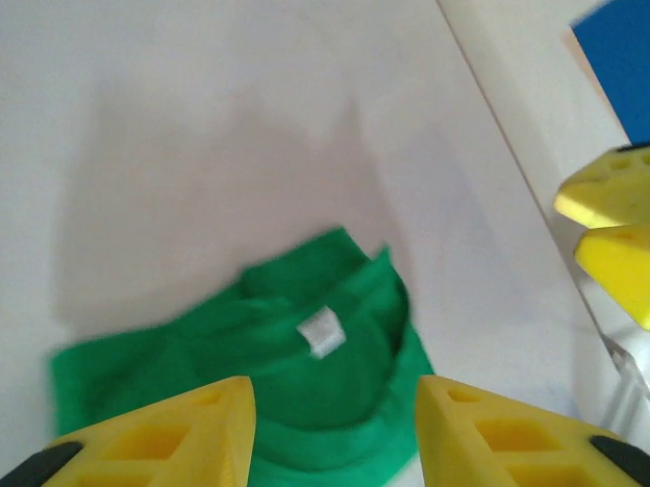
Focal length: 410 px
[request] Distance between the spot at pixel 614,71 and the spot at pixel 360,229 please
a: 24.2 centimeters
b: 47.7 centimeters
[reply] b: 47.7 centimeters
[request] Is the spot at pixel 457,73 more than 40 centimeters from where the picture was taken?
a: Yes
b: No
[reply] a: Yes
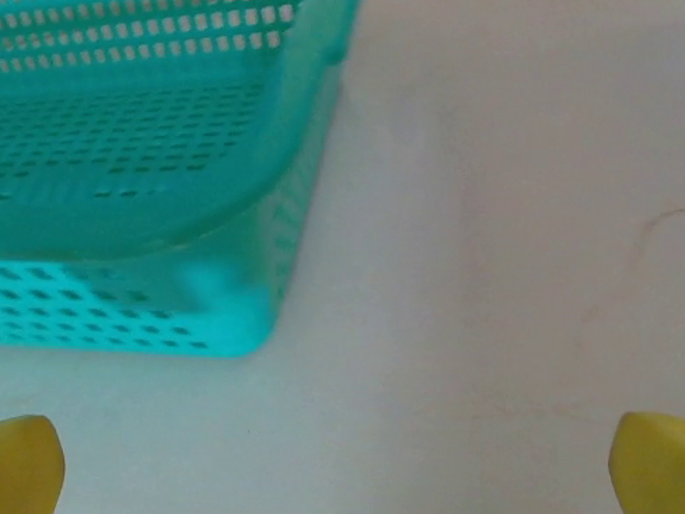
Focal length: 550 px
[request] Distance between the spot at pixel 48,425 and the spot at pixel 568,273 please
a: 17.3 centimeters
b: 11.6 centimeters
[reply] a: 17.3 centimeters
[request] Is the spot at pixel 544,129 more than 10 centimeters from where the picture was taken?
a: Yes
b: No
[reply] a: Yes
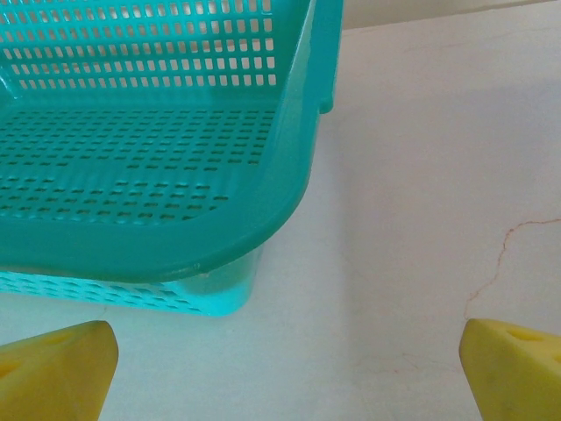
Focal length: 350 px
[request] Distance between the spot at pixel 473,39 and the spot at pixel 237,84 please
a: 12.6 centimeters
b: 24.5 centimeters
[reply] b: 24.5 centimeters
[request] Is the spot at pixel 200,54 more than 60 centimeters from where the picture was taken?
a: No
b: Yes
[reply] a: No
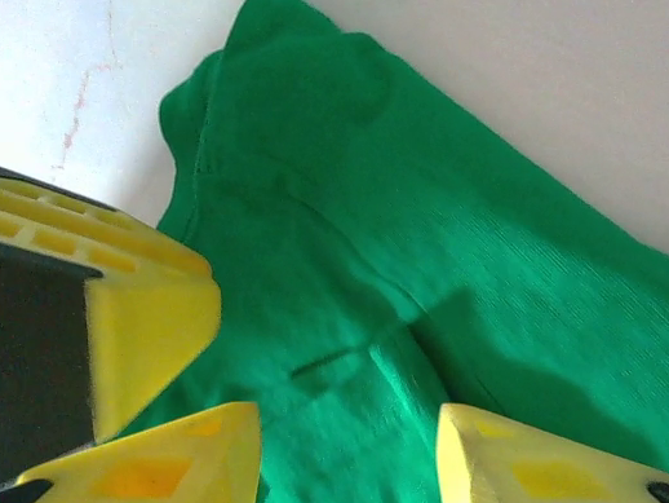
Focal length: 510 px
[request] Distance between the spot at pixel 52,414 and the spot at pixel 38,404 please
[reply] 0.4 centimeters
[request] Is the spot at pixel 36,153 more than 70 centimeters from where the picture was taken?
a: No
b: Yes
[reply] a: No
